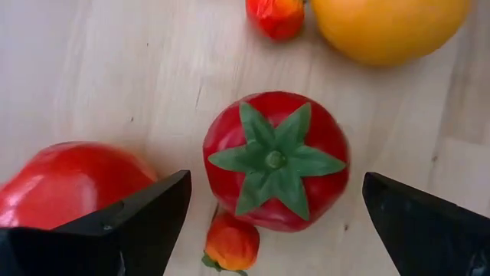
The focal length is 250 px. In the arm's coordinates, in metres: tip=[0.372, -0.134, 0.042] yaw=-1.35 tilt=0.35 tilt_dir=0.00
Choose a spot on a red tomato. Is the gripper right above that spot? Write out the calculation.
Red tomato: pixel (276, 161)
Where the gripper would land: (270, 184)
Offset right in the picture ~ -0.001 m
Offset up in the picture ~ 0.013 m
Picture right, in the arm's axes = (cos(yaw), sin(yaw)) = (cos(-1.35), sin(-1.35)) = (0.219, -0.976)
Picture up, in the arm's axes = (-sin(yaw), cos(yaw)) = (0.976, 0.219)
Move = offset right * picture right + offset up * picture up = -0.001 * (0.219, -0.976) + 0.013 * (0.976, 0.219) = (0.012, 0.004) m
New position = tip + move = (0.372, -0.134) + (0.012, 0.004) = (0.384, -0.130) m
Length of the move = sqrt(0.012**2 + 0.004**2) = 0.013 m
Lined up (within 0.02 m)? 0.013 < 0.02, so yes
